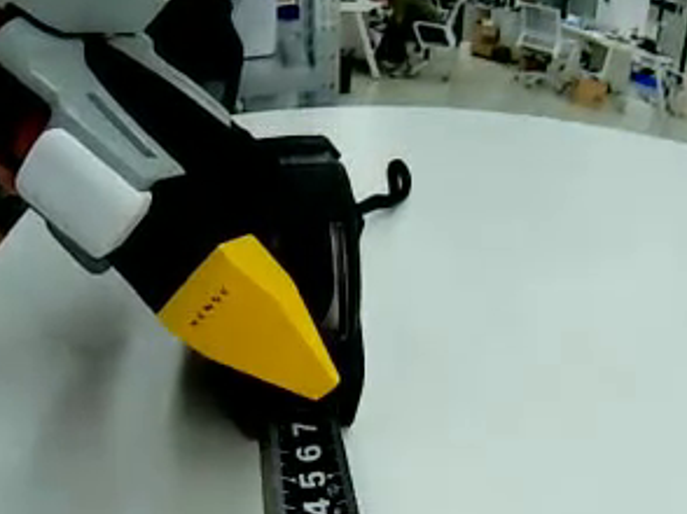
**Question:** How far from the camera would you say the spot at (424,52) is (m)?
**Answer:** roughly 3.501 meters

**Question:** At what distance from the camera does the spot at (40,328) appear (m)?
**Answer:** roughly 0.214 meters

**Question:** Which object has the greater depth, the spot at (442,73) or the spot at (655,325)?
**Answer:** the spot at (442,73)

